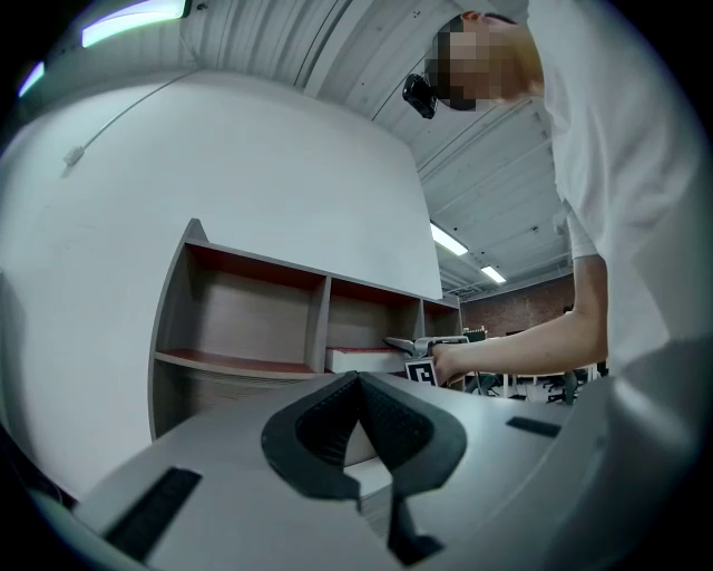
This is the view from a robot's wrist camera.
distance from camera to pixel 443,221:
229.9 centimeters
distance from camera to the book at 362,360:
30.6 centimeters
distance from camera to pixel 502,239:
242.7 centimeters
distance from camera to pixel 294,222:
49.9 centimeters
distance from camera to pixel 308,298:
44.9 centimeters
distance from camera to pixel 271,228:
45.5 centimeters
